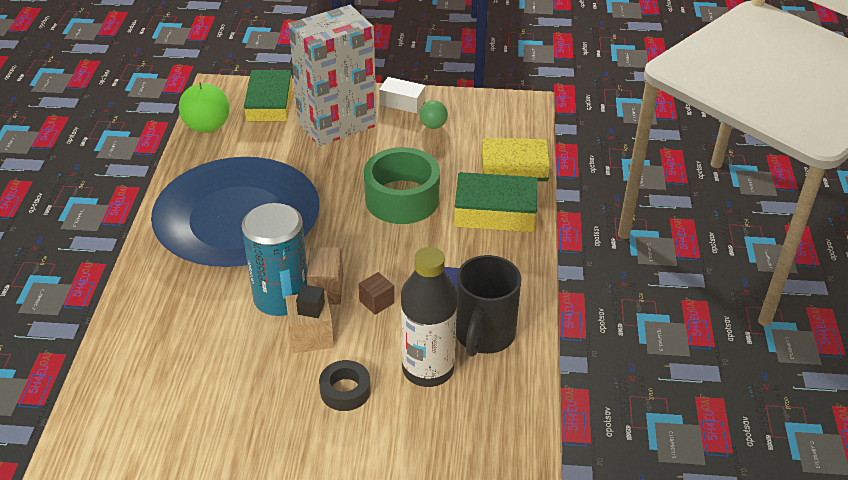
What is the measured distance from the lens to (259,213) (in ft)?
3.699

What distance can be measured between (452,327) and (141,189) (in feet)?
5.378

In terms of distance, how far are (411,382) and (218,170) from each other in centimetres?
43.0

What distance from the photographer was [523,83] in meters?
2.861

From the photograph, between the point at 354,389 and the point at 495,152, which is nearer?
the point at 354,389

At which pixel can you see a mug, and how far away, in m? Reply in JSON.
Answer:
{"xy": [487, 314], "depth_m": 1.098}

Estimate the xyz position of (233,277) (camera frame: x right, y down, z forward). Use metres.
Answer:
(-0.228, 0.045, 1.227)

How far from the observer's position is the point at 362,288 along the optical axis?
3.862 feet

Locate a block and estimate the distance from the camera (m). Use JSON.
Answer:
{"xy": [402, 95], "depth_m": 1.459}

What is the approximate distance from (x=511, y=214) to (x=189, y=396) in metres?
0.445

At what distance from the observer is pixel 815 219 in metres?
2.452

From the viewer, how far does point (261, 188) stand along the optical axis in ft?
4.399

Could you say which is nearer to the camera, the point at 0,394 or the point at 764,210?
the point at 0,394

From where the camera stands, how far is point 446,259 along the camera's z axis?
125.2cm

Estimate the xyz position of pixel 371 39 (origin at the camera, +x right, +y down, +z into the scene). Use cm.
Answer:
(-6.9, -26.4, 134.9)

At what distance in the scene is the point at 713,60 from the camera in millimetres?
2119

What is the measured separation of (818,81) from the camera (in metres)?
2.065

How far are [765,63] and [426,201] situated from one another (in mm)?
1127
